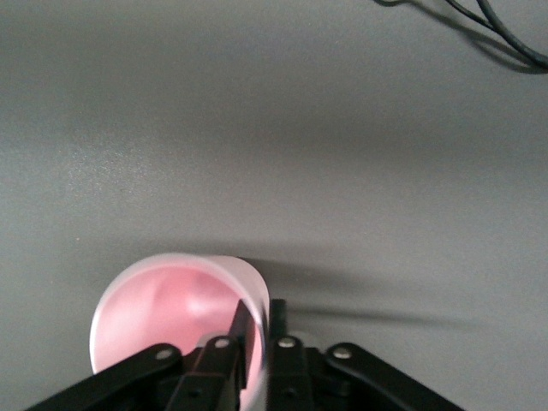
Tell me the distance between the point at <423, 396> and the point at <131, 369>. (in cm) 8.7
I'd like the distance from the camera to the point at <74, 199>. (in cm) 23.4
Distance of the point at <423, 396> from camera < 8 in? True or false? true
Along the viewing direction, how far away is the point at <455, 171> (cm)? 20.8
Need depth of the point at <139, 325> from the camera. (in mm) 164
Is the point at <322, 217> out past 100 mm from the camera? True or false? true
